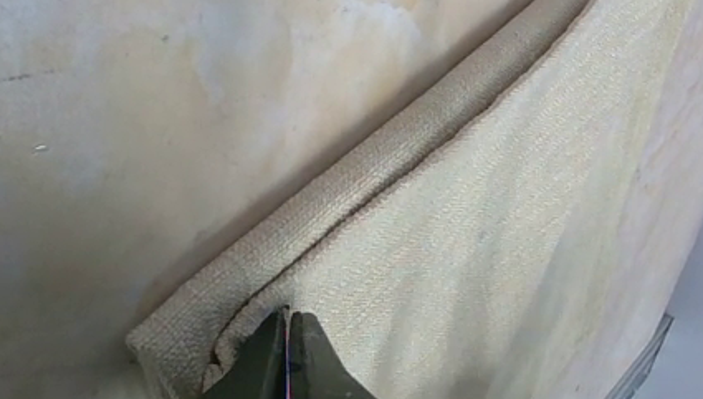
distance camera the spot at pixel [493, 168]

0.195 m

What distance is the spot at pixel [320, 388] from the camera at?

0.099 m

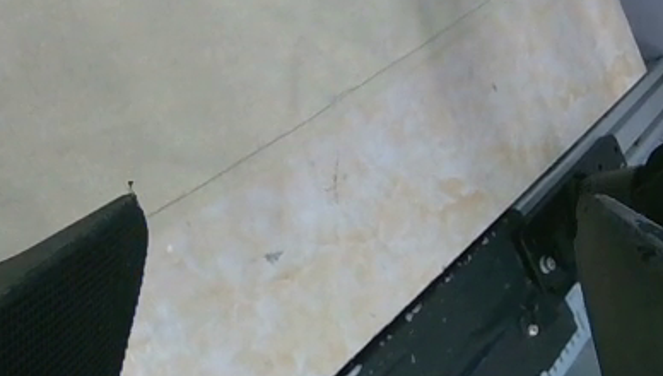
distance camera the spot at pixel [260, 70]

0.428 m

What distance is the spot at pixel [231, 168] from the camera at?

0.406 m

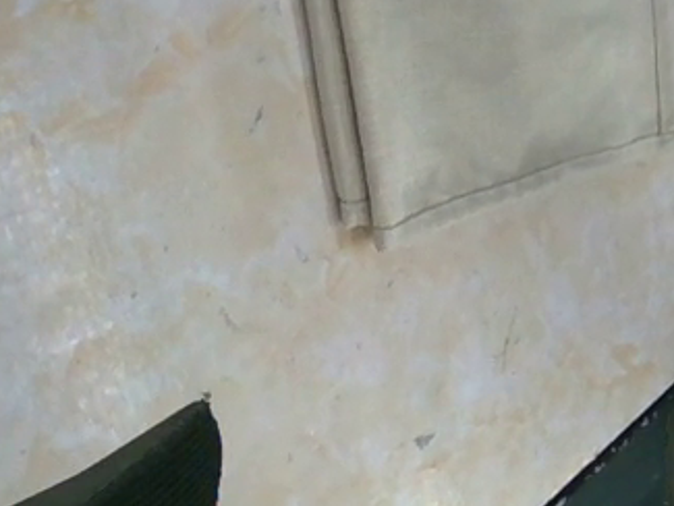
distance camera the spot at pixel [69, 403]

0.279 m

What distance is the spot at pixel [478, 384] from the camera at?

0.408 m

